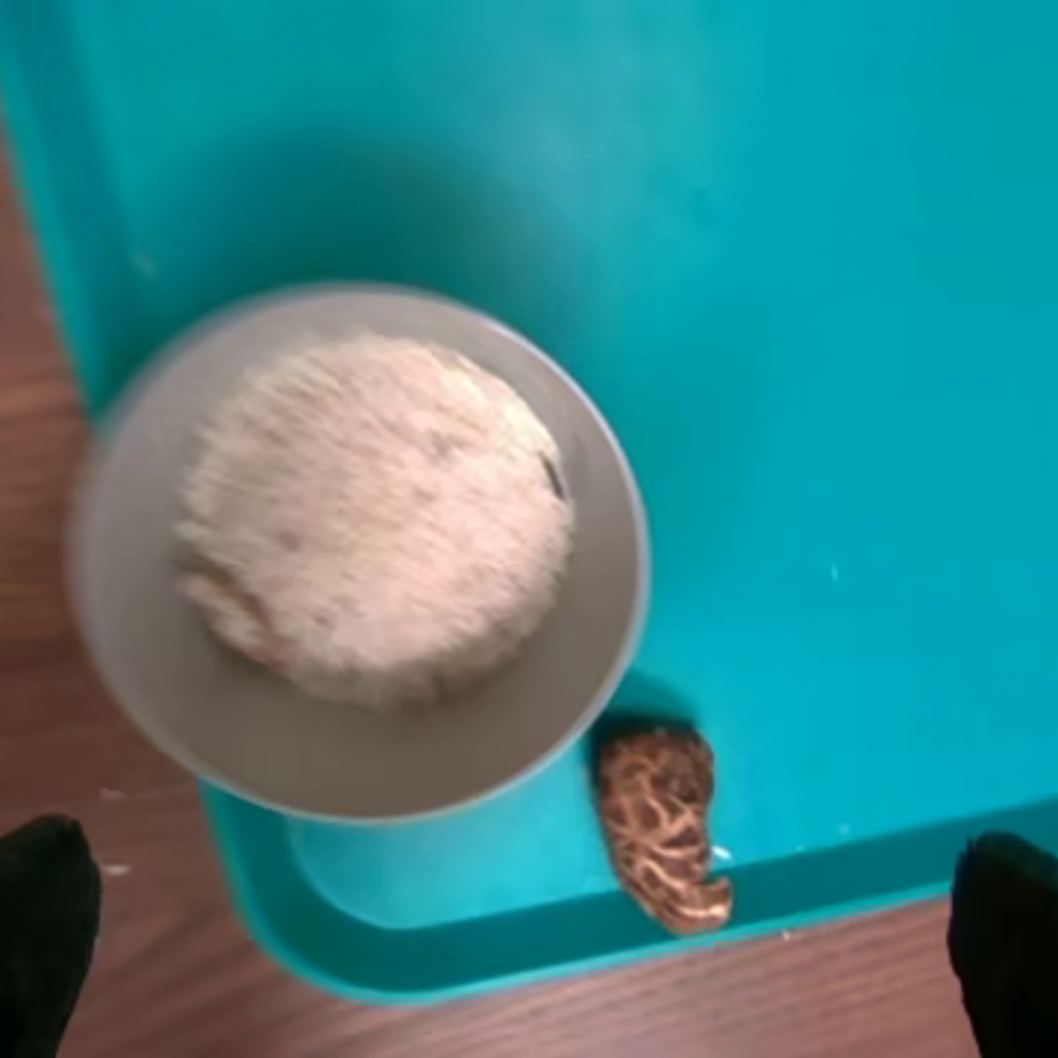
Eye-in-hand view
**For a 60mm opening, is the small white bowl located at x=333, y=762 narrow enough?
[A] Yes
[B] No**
B

